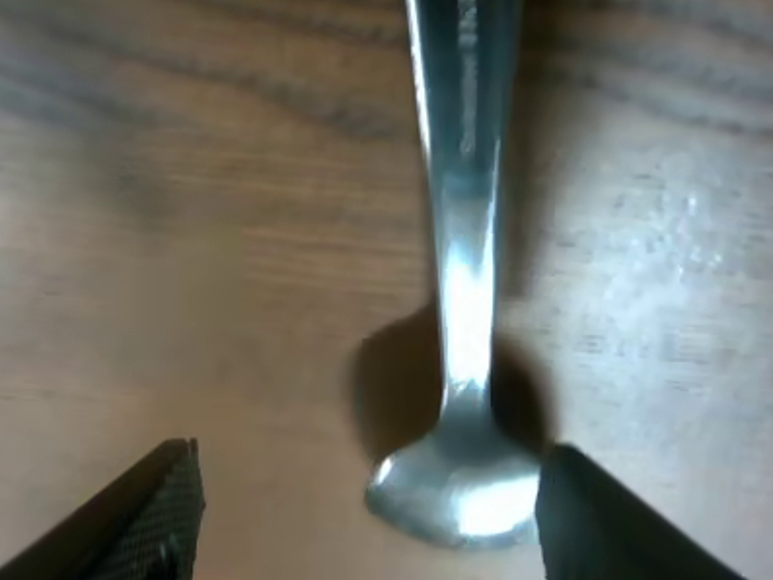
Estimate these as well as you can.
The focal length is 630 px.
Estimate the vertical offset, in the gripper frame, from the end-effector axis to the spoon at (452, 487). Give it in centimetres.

2.2 centimetres down.

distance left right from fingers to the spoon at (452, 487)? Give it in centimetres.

1.7 centimetres right.

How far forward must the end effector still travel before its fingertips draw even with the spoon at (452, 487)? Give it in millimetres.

18 millimetres.

